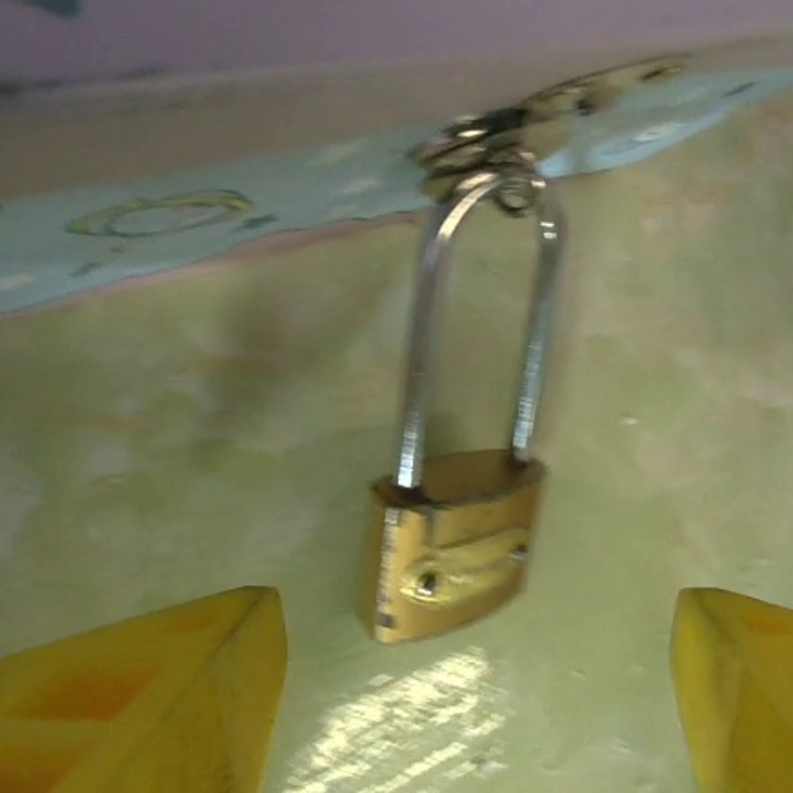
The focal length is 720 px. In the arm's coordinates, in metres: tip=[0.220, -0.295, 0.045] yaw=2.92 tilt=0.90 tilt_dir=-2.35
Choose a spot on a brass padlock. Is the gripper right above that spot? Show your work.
Brass padlock: at (455, 515)
Going straight down, the gripper lands at: (425, 571)
Offset right in the image ≈ 0.002 m
Offset up in the image ≈ 0.009 m
Image right, in the arm's axes = (cos(yaw), sin(yaw)) = (cos(2.92), sin(2.92)) = (-0.976, 0.220)
Image up, in the arm's axes = (-sin(yaw), cos(yaw)) = (-0.220, -0.976)
Move = offset right × image right + offset up × image up = 0.002 × (-0.976, 0.220) + 0.009 × (-0.220, -0.976) = (-0.004, -0.008) m
Goal = tip + move = (0.220, -0.295) + (-0.004, -0.008) = (0.216, -0.303) m
Distance to move = √((-0.004)² + (-0.008)²) = 0.009 m
Lined up (within 0.02 m)? 0.009 < 0.02, so yes
